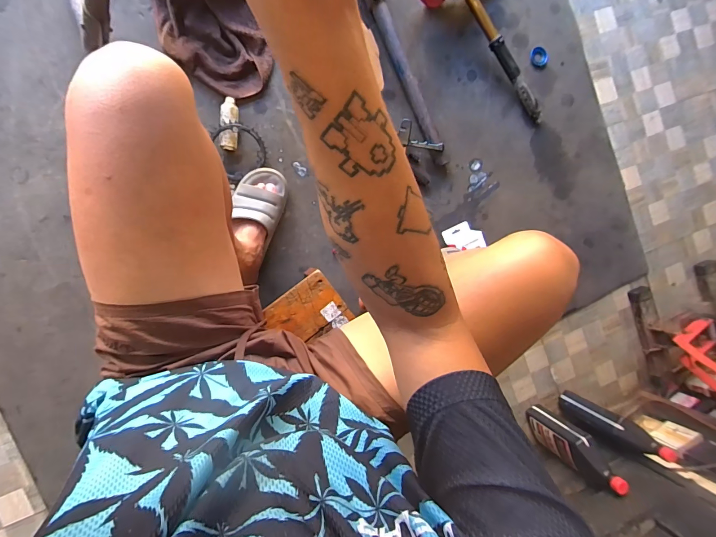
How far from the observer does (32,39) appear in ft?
2.45

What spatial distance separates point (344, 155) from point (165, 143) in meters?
0.24

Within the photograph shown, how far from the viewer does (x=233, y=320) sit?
1.588 ft

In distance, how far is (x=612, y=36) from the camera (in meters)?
0.98

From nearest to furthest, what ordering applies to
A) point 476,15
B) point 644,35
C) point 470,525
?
point 470,525 → point 476,15 → point 644,35

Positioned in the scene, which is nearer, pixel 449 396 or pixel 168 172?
pixel 449 396

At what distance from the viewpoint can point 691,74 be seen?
1014 millimetres

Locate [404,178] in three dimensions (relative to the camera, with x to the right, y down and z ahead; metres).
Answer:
(0.031, -0.060, 0.228)

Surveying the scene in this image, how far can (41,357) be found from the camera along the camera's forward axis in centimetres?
76.7

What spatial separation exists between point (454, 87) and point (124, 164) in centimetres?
85.1

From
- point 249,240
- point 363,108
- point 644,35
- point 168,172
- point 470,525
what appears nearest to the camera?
point 363,108

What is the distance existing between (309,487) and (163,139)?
0.35 metres

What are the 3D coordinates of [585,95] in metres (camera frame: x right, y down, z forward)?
(0.649, -0.493, 0.967)

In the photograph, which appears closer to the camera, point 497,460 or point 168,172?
point 497,460

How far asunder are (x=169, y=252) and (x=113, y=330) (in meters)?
0.12

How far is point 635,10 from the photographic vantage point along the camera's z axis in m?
1.00

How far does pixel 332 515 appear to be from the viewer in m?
0.23

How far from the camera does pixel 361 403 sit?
0.44m

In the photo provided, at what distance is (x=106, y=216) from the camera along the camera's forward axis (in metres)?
0.35

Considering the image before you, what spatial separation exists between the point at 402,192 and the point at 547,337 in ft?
3.10

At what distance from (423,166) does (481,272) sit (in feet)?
1.96

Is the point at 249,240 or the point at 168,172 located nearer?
the point at 168,172

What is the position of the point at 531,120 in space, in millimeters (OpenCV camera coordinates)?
(485, -414, 948)
